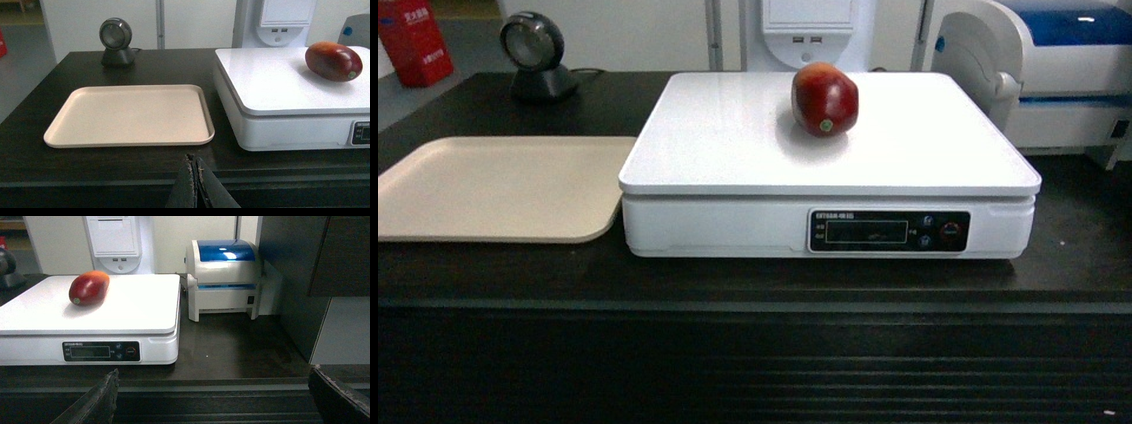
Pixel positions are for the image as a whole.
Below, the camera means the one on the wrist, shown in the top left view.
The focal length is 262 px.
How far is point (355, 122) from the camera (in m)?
0.376
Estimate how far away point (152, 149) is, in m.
0.439
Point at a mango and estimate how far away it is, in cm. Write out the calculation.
Pixel: (334, 60)
Endpoints: (328, 80), (338, 44)
Size in pixels = √((338 − 328)² + (80 − 44)²) = 37 px
Actual size ≈ 6.1 cm
Distance = focal length × actual size ÷ size in pixels = 262 × 6.1 ÷ 37 = 43.2 cm
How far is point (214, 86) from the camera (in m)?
0.633
